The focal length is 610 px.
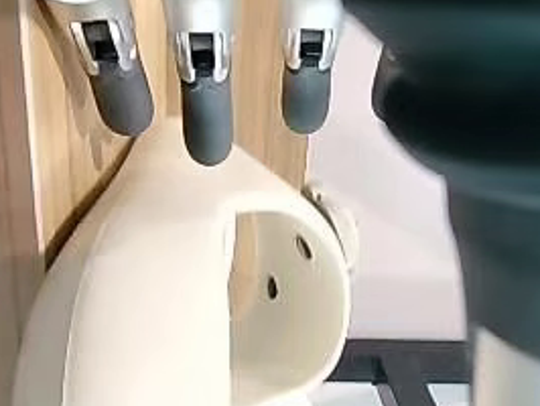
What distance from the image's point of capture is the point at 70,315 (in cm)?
11.3

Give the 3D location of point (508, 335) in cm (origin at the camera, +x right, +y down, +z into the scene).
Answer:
(2.4, 1.4, 6.3)

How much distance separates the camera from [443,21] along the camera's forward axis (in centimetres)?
4.8

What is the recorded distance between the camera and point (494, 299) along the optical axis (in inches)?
2.45

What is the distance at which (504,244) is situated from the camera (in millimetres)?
57

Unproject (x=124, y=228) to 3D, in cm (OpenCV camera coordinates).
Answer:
(-3.1, 0.5, 12.9)

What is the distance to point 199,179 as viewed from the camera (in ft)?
0.522

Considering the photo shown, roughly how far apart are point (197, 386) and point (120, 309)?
0.89 inches

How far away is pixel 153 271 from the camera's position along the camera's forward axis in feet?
0.421

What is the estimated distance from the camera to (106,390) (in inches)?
4.24

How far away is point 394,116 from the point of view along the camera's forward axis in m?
0.063

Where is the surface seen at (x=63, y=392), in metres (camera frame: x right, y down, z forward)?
(-0.036, 0.033, 0.105)

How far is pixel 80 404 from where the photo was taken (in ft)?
0.343
